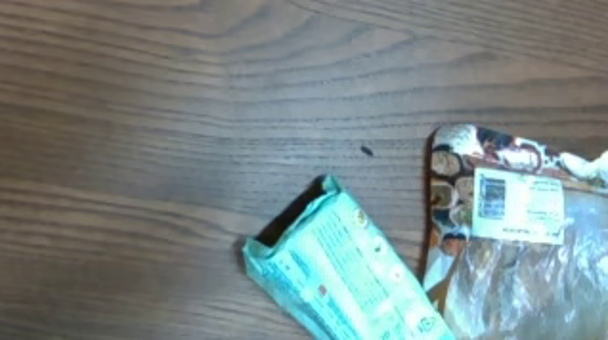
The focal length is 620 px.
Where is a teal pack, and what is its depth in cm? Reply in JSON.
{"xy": [331, 272], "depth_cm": 33.8}
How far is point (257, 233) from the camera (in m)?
0.360
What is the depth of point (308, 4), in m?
0.367
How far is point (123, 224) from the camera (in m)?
0.345
